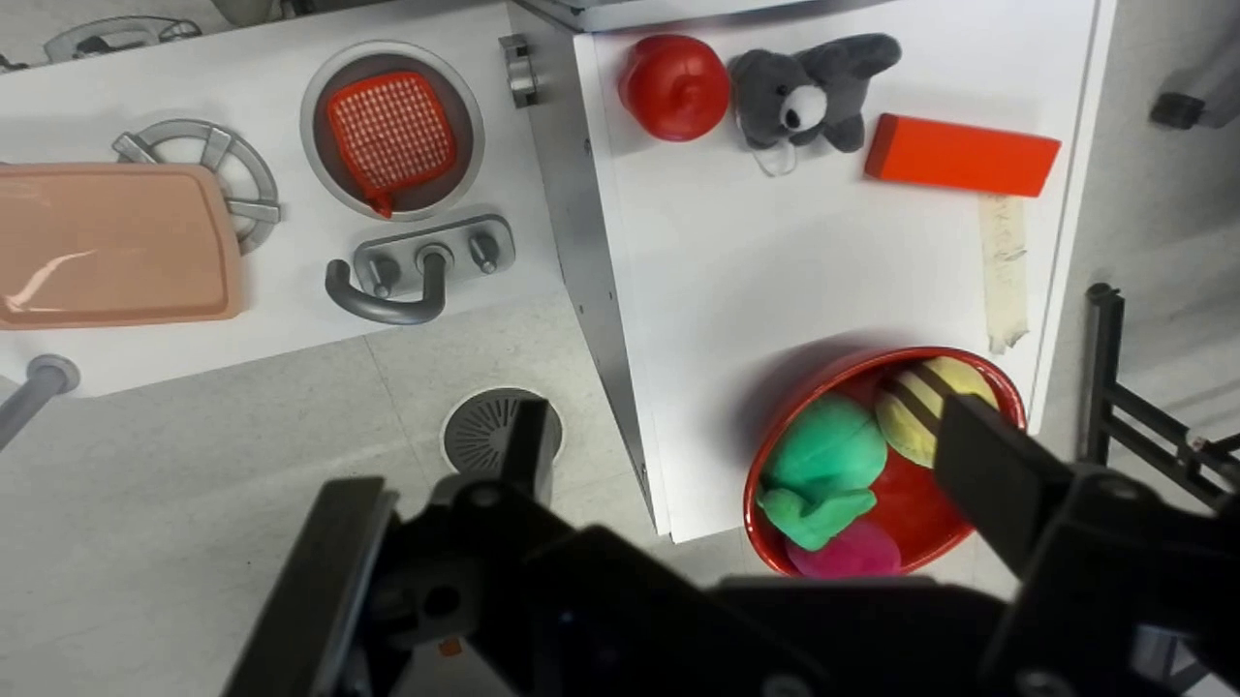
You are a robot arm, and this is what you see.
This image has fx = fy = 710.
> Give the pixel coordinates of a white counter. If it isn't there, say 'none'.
(301, 281)
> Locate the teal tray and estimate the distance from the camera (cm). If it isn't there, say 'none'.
none
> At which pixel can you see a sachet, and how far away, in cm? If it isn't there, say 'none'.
none
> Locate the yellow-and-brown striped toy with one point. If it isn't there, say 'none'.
(916, 403)
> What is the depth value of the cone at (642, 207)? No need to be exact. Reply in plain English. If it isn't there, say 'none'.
none
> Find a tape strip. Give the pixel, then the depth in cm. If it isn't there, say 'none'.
(1006, 275), 40 centimetres
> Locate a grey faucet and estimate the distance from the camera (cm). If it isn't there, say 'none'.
(401, 312), 57 centimetres
